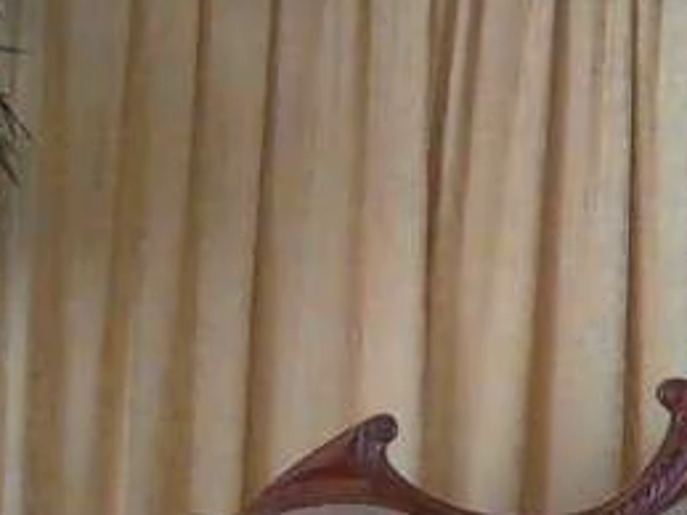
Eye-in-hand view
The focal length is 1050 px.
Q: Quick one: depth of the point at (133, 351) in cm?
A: From where the picture was taken, the point at (133, 351) is about 251 cm away.
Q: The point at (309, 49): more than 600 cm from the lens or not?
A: no
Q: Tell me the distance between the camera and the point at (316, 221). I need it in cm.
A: From the viewpoint of this photo, the point at (316, 221) is 251 cm away.
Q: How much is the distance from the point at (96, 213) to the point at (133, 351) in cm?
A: A straight line from the point at (96, 213) to the point at (133, 351) would be 33 cm long.
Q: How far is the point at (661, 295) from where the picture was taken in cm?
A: The distance from the camera to the point at (661, 295) is 241 cm.
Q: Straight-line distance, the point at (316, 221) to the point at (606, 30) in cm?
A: The real-world distance between the point at (316, 221) and the point at (606, 30) is approximately 84 cm.
